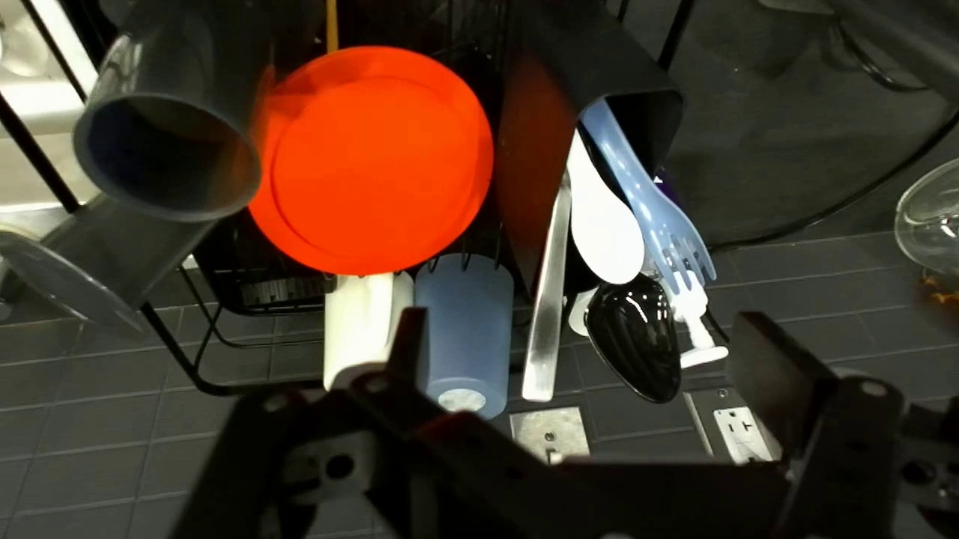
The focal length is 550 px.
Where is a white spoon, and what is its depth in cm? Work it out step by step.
Position in the image: (607, 236)
Endpoints: (571, 226), (616, 197)
Apparent span = √((616 − 571)² + (226 − 197)²) = 54 px
Physical span ≈ 2.8 cm
Depth = focal length × physical span / apparent span = 550 × 2.8 / 54 = 28.5 cm
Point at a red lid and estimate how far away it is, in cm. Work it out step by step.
Position in the image: (377, 148)
Endpoints: (356, 274), (394, 49)
Apparent span = √((394 − 356)² + (274 − 49)²) = 228 px
Physical span ≈ 15.1 cm
Depth = focal length × physical span / apparent span = 550 × 15.1 / 228 = 36.4 cm
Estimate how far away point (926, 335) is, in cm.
53.5
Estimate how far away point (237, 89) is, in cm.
21.1
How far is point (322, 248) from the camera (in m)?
0.363
